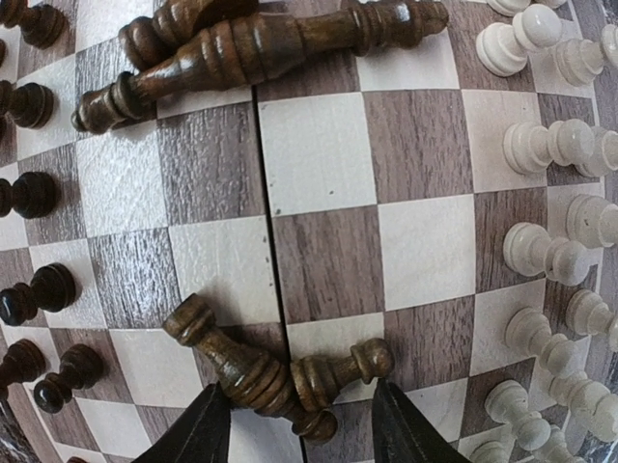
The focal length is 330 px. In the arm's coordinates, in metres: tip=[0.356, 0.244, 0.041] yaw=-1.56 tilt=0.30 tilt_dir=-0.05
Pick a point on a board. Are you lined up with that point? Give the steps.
Board: pixel (338, 202)
Where the gripper would land: (301, 399)
Gap right in the picture ≈ 0.011 m
Gap up in the picture ≈ 0.061 m
Picture right, in the arm's axes = (cos(yaw), sin(yaw)) = (cos(-1.56), sin(-1.56)) = (0.011, -1.000)
Picture up, in the arm's axes = (-sin(yaw), cos(yaw)) = (1.000, 0.011)
Move = gap right × picture right + gap up × picture up = 0.011 × (0.011, -1.000) + 0.061 × (1.000, 0.011) = (0.061, -0.010) m
Target = tip + move = (0.356, 0.244) + (0.061, -0.010) = (0.417, 0.234) m
Distance to move = √(0.061² + (-0.010)²) = 0.062 m
Lined up (within 0.02 m)? 0.062 ≥ 0.02, so no
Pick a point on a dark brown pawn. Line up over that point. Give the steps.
Dark brown pawn: pixel (48, 19)
Where the gripper would land: (301, 399)
Gap right in the picture ≈ -0.082 m
Gap up in the picture ≈ 0.125 m
Picture right, in the arm's axes = (cos(yaw), sin(yaw)) = (cos(-1.56), sin(-1.56)) = (0.011, -1.000)
Picture up, in the arm's axes = (-sin(yaw), cos(yaw)) = (1.000, 0.011)
Move = gap right × picture right + gap up × picture up = -0.082 × (0.011, -1.000) + 0.125 × (1.000, 0.011) = (0.124, 0.083) m
Target = tip + move = (0.356, 0.244) + (0.124, 0.083) = (0.480, 0.327) m
Distance to move = √(0.124² + 0.083²) = 0.149 m
Lined up already (within 0.02 m)? 0.149 ≥ 0.02, so no
